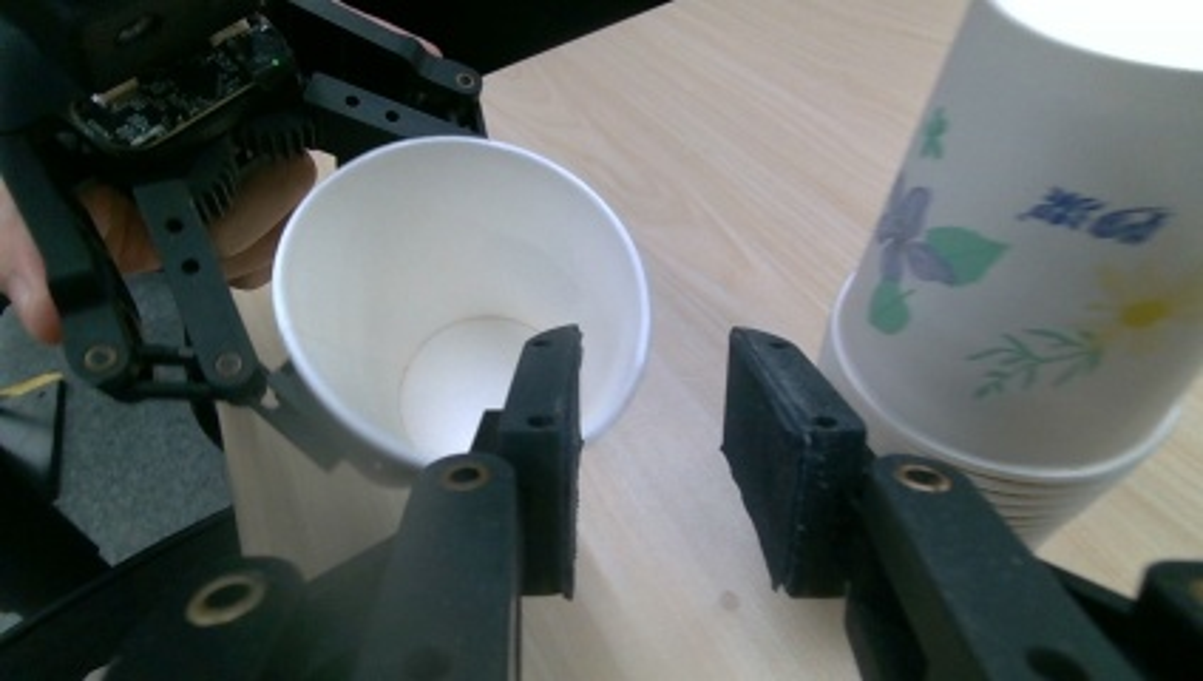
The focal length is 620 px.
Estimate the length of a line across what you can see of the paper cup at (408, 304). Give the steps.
True size ~ 7.4 cm
Edges: (278, 326), (639, 267)
Size in the image = sqrt((639 - 278)**2 + (326 - 267)**2) = 366 px
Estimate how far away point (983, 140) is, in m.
0.094
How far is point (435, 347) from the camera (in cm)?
16.2
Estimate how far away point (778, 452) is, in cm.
8.2
